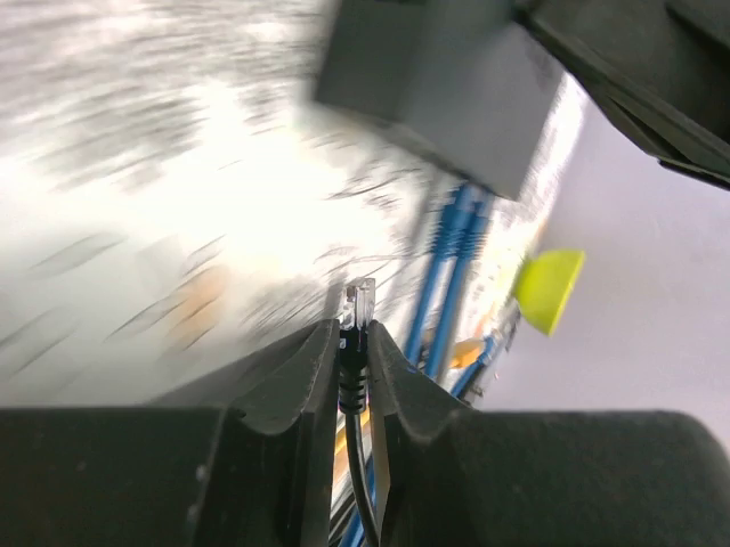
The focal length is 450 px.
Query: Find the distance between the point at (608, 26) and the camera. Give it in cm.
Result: 12.1 centimetres
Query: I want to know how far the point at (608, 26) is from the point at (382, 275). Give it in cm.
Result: 10.5 centimetres
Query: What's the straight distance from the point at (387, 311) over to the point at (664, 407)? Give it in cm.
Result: 61.4 centimetres
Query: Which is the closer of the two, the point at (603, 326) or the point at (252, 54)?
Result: the point at (252, 54)
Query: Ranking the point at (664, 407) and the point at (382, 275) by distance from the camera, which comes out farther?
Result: the point at (664, 407)
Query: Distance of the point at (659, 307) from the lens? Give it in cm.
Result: 58.5 centimetres
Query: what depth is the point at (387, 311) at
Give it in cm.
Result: 19.4 centimetres
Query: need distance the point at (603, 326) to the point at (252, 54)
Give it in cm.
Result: 67.4 centimetres
